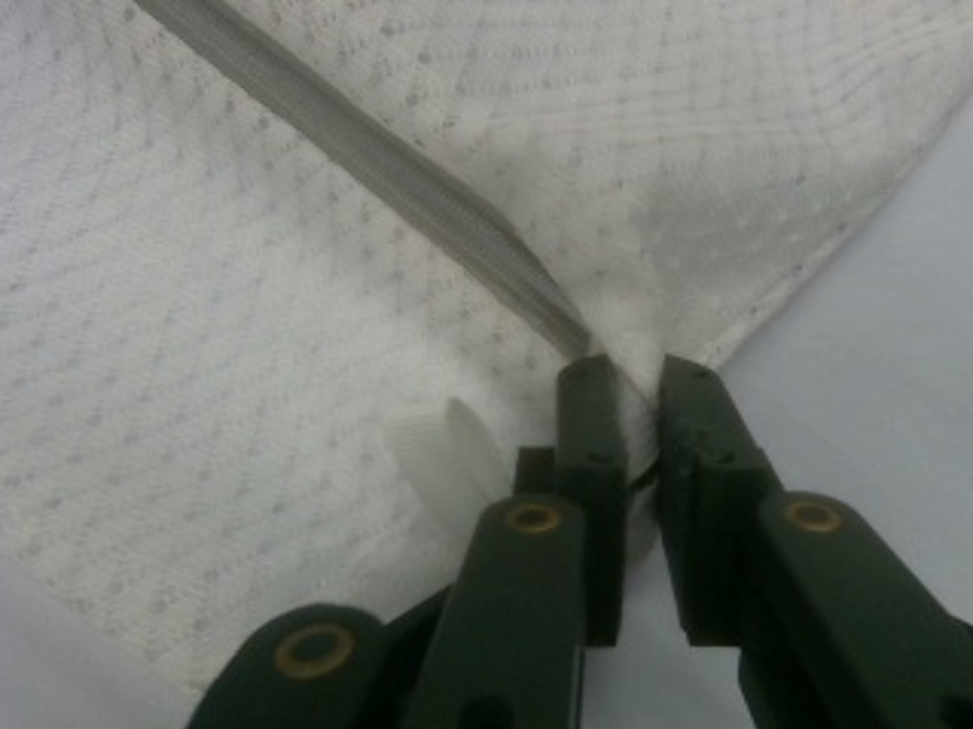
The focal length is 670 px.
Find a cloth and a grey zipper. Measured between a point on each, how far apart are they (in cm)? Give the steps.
Cloth: at (196, 309), depth ≈ 11.5 cm
Grey zipper: at (459, 221), depth ≈ 12.4 cm
Offset in the image plane ≈ 4.8 cm
Depth offset = 12.4 − 11.5 = 0.9 cm
Distance = √(offset in the image plane² + depth offset²) = √(4.8² + 0.9²) = 4.9 cm
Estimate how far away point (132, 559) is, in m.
0.095
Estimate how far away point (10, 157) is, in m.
0.122
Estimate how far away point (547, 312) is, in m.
0.121
